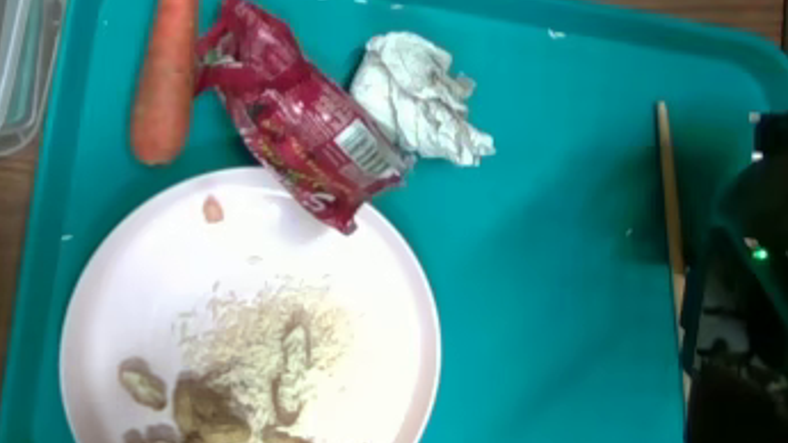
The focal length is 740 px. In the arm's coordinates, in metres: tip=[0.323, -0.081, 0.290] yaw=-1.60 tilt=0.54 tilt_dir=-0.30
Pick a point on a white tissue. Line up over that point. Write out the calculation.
White tissue: at (409, 94)
Where the gripper would land: (243, 221)
Error right in the image ≈ 0.078 m
Error up in the image ≈ 0.064 m
Image right, in the arm's axes = (cos(yaw), sin(yaw)) = (cos(-1.60), sin(-1.60)) = (-0.029, -1.000)
Image up, in the arm's axes = (-sin(yaw), cos(yaw)) = (1.000, -0.029)
Move = error right × image right + error up × image up = 0.078 × (-0.029, -1.000) + 0.064 × (1.000, -0.029) = (0.062, -0.080) m
New position = tip + move = (0.323, -0.081) + (0.062, -0.080) = (0.385, -0.161) m
Length of the move = √(0.062² + (-0.080)²) = 0.101 m
Lined up already (within 0.02 m)? 0.101 ≥ 0.02, so no
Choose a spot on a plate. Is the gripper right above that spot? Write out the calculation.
Plate: at (177, 259)
Where the gripper would land: (243, 221)
Error right in the image ≈ -0.033 m
Error up in the image ≈ -0.019 m
Image right, in the arm's axes = (cos(yaw), sin(yaw)) = (cos(-1.60), sin(-1.60)) = (-0.029, -1.000)
Image up, in the arm's axes = (-sin(yaw), cos(yaw)) = (1.000, -0.029)
Move = error right × image right + error up × image up = -0.033 × (-0.029, -1.000) + (-0.019) × (1.000, -0.029) = (-0.018, 0.034) m
New position = tip + move = (0.323, -0.081) + (-0.018, 0.034) = (0.305, -0.047) m
Length of the move = √((-0.018)² + 0.034²) = 0.038 m
Lined up (within 0.02 m)? 0.038 ≥ 0.02, so no
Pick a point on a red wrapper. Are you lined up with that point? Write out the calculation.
Red wrapper: at (314, 138)
Where the gripper would land: (243, 221)
Error right in the image ≈ 0.033 m
Error up in the image ≈ 0.042 m
Image right, in the arm's axes = (cos(yaw), sin(yaw)) = (cos(-1.60), sin(-1.60)) = (-0.029, -1.000)
Image up, in the arm's axes = (-sin(yaw), cos(yaw)) = (1.000, -0.029)
Move = error right × image right + error up × image up = 0.033 × (-0.029, -1.000) + 0.042 × (1.000, -0.029) = (0.041, -0.034) m
New position = tip + move = (0.323, -0.081) + (0.041, -0.034) = (0.364, -0.115) m
Length of the move = √(0.041² + (-0.034)²) = 0.053 m
Lined up (within 0.02 m)? 0.053 ≥ 0.02, so no
